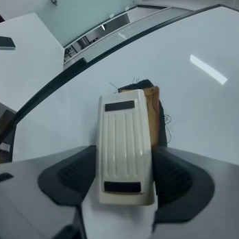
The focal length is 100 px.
i need the depth for the cream ribbed eraser near (123,145) -> 9.8 cm.
distance from camera to point (138,118)? -> 10.0 cm.
what depth is point (161,51) at -> 16.1 cm.
I want to know how far the cream ribbed eraser near (123,145) is from point (139,86). -> 6.8 cm.
Estimate the distance between the camera and point (114,22). -> 136.7 cm.
